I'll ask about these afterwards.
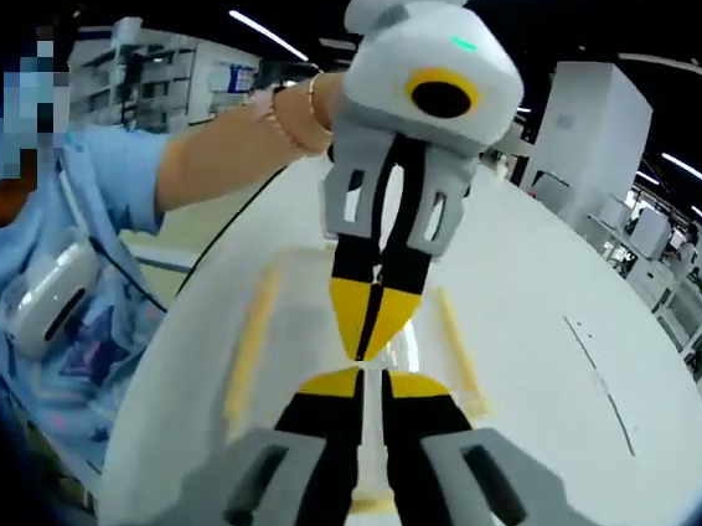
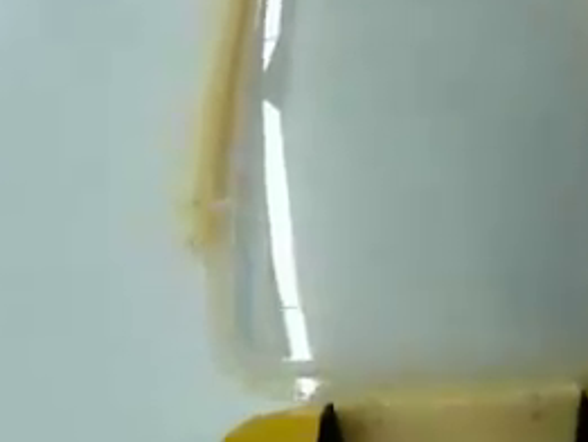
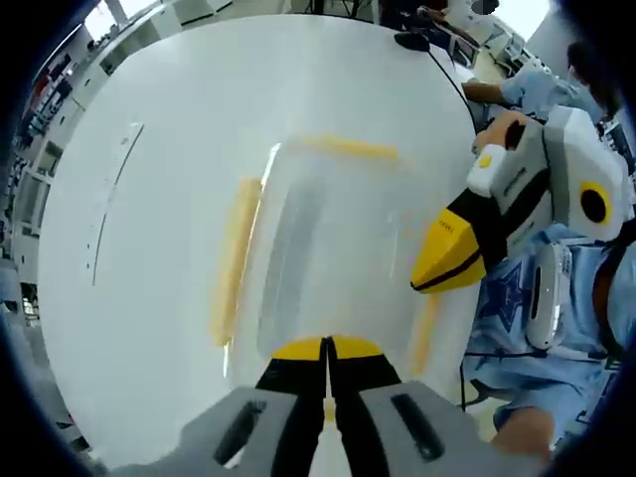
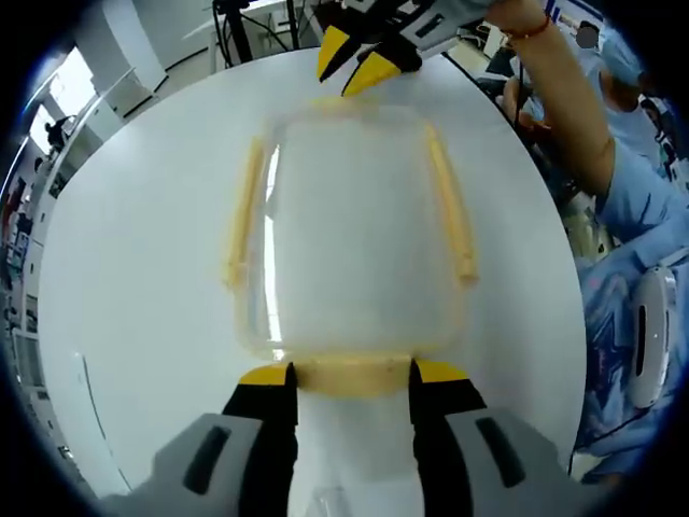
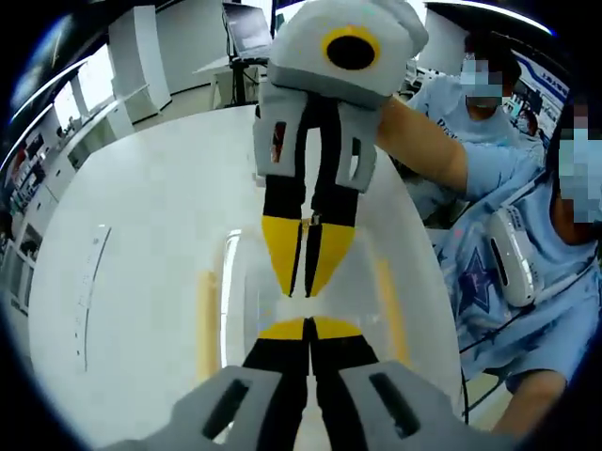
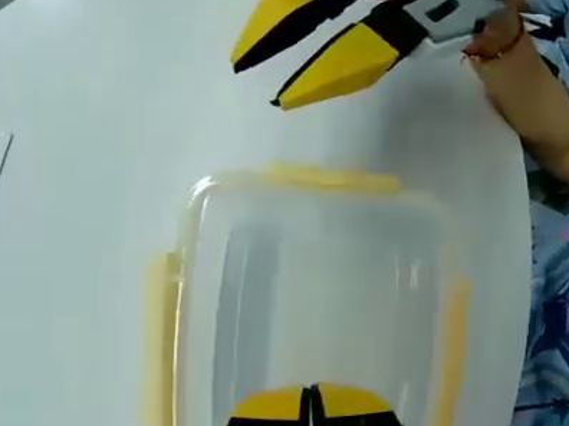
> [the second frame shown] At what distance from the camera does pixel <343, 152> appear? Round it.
14 cm.
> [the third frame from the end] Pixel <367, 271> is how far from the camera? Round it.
13 cm.
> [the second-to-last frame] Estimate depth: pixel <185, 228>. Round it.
25 cm.
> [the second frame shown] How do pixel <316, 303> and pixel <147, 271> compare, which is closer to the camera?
Pixel <316, 303>.
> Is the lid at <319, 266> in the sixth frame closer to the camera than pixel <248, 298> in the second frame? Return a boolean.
False
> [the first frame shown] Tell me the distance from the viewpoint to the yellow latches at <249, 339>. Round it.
23 cm.
